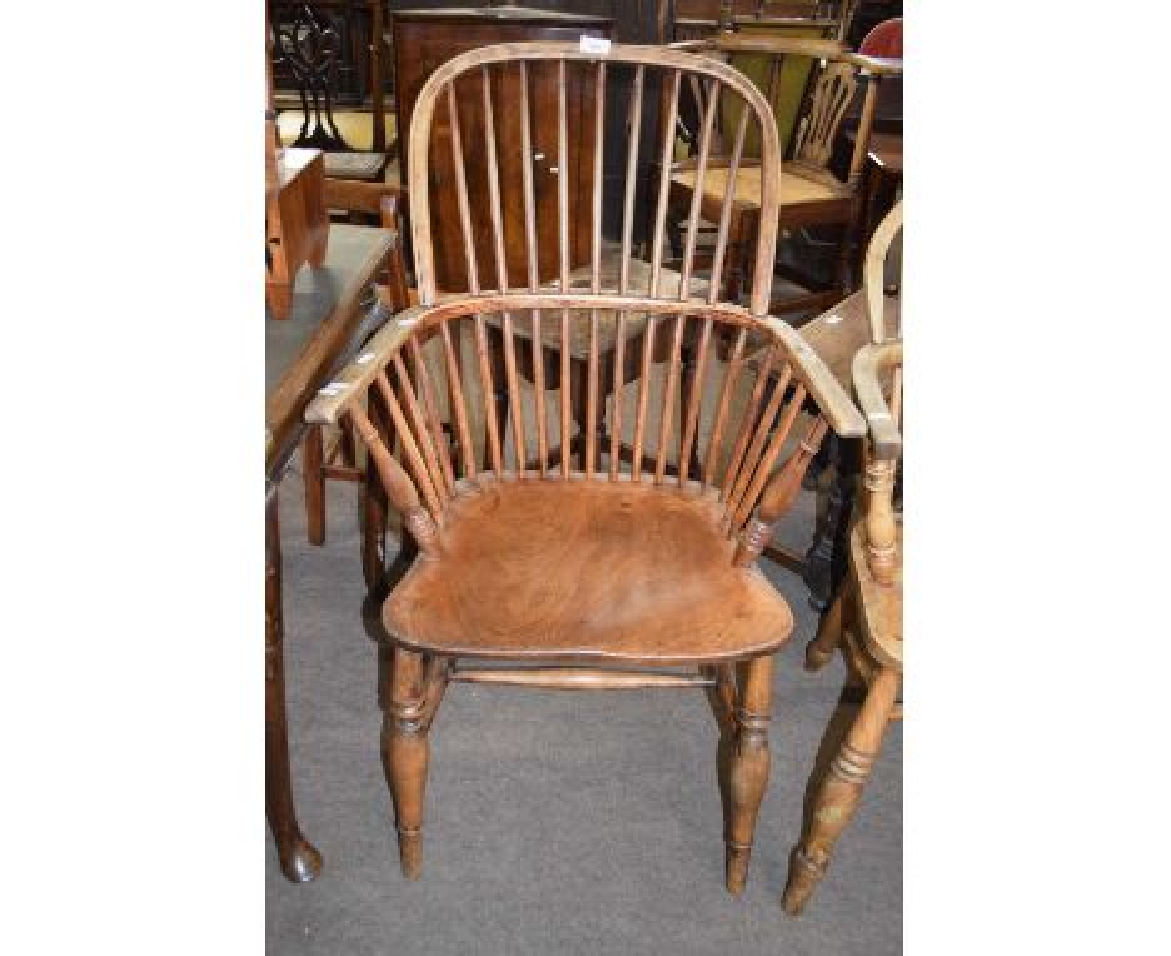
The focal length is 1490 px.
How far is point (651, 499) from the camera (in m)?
2.26
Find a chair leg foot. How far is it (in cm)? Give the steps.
Pixel: (841, 792)
Endpoints: (789, 914), (894, 671)
Span in the image = sqrt((894 - 789)**2 + (914 - 671)**2) = 265 px
Real span ~ 36.0 cm
Distance from the camera = focal length * real span / span in the image = 1490 * 36.0 / 265 = 202.4 cm
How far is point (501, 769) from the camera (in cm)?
243.7
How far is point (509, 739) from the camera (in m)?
2.50
